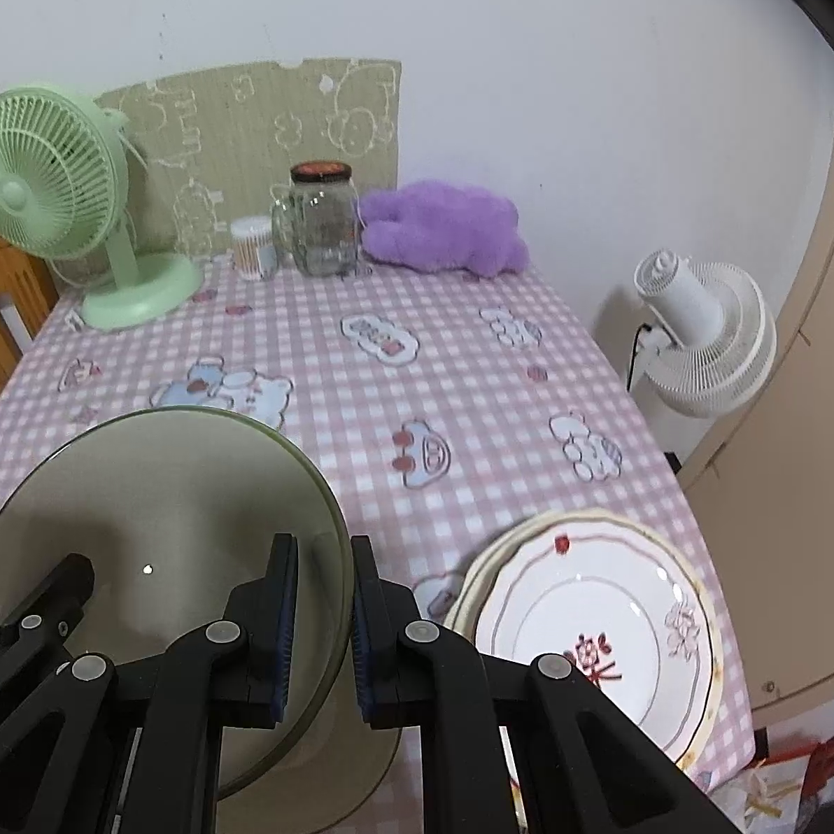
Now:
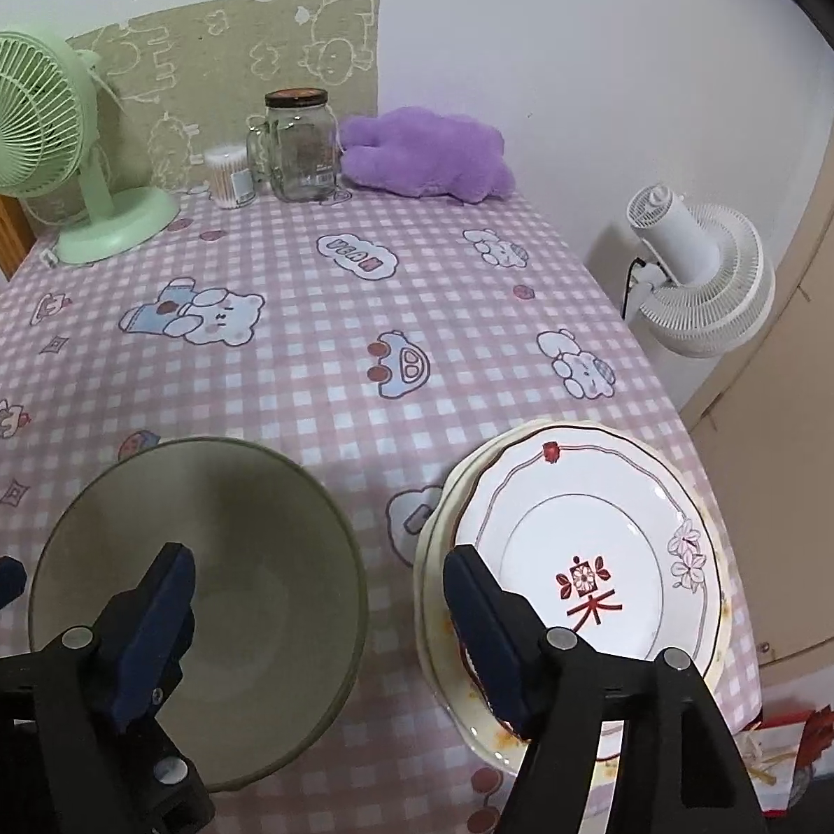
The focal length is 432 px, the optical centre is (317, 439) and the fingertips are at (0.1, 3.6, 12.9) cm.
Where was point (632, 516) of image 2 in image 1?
[633, 594]
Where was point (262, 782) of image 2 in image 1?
out of view
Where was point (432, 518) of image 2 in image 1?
[455, 607]
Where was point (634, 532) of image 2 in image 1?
[635, 610]
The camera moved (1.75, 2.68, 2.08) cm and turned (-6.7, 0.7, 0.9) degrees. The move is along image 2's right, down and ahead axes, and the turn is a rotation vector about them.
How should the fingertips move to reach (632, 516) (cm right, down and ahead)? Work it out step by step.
Same point in image 1: (633, 594)
Lens distortion: too large to triangulate
Depth: about 20.3 cm
Right of the camera: about 18.6 cm
Down from the camera: about 4.5 cm
From the fingertips = (right, down, depth) - fingertips = (18.6, 4.5, 20.3) - (0.1, 3.6, 12.9) = (18.5, 0.9, 7.4) cm
Is that point where the fingertips would close? no
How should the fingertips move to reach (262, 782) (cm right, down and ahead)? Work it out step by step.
Same point in image 1: out of view, so can't triangulate
Depth: about 16.7 cm
Right of the camera: about -2.8 cm
Down from the camera: about 17.4 cm
From the fingertips = (right, down, depth) - fingertips = (-2.8, 17.4, 16.7) - (0.1, 3.6, 12.9) = (-2.9, 13.8, 3.8) cm
Is that point where the fingertips would close? no
